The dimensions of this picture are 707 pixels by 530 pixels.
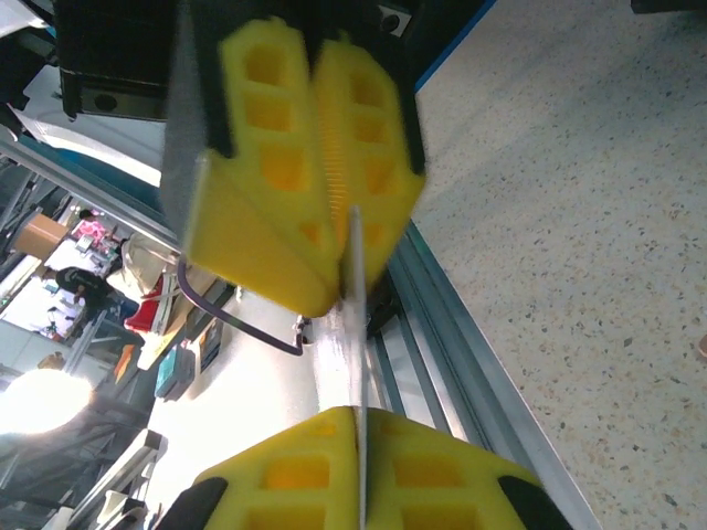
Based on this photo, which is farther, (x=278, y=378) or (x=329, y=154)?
(x=278, y=378)

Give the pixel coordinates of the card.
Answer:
(356, 315)

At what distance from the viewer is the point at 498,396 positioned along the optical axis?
263 millimetres

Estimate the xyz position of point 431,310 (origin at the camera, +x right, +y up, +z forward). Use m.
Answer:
(0.062, -0.034, 0.353)

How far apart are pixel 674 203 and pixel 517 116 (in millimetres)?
195

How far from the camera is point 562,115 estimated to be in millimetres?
350

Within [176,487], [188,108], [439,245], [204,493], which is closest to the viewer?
[204,493]

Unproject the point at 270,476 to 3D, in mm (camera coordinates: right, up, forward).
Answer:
(-13, -33, 68)

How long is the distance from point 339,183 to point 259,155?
0.83 inches

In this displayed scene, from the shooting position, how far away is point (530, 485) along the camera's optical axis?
0.060 m

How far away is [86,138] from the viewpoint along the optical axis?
1.149 feet

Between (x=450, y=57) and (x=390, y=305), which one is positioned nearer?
(x=390, y=305)

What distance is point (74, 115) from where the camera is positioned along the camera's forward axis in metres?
0.129

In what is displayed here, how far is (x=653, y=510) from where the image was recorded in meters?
0.177

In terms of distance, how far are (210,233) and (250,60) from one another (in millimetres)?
36

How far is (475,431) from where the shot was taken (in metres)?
0.263

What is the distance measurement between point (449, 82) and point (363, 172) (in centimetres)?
52.6

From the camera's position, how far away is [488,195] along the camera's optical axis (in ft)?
1.216
